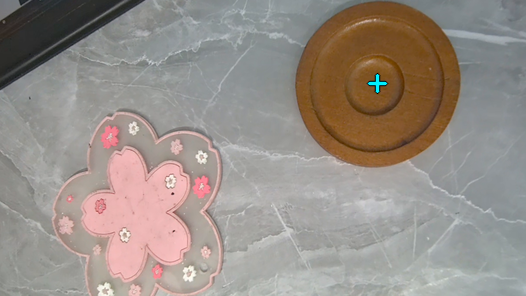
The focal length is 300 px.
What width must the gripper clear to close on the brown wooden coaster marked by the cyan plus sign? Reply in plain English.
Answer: My estimate is 11.0 centimetres.
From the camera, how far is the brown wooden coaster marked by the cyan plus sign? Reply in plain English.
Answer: That's 21.1 centimetres.
